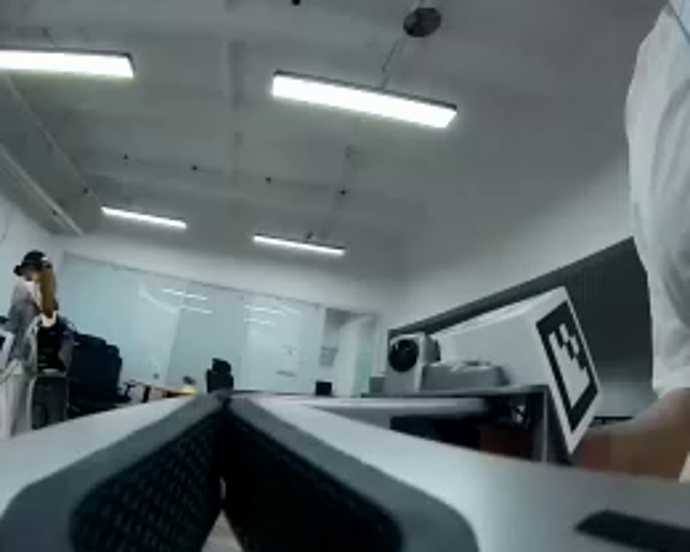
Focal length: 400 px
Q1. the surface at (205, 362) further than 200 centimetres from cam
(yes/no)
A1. yes

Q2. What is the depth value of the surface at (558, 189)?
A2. 349.8 centimetres

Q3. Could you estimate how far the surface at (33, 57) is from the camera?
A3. 185.3 centimetres

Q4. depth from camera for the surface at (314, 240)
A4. 538.4 centimetres

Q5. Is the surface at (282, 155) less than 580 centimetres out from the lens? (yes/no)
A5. yes

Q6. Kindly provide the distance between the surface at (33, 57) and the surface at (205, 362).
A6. 414.7 centimetres

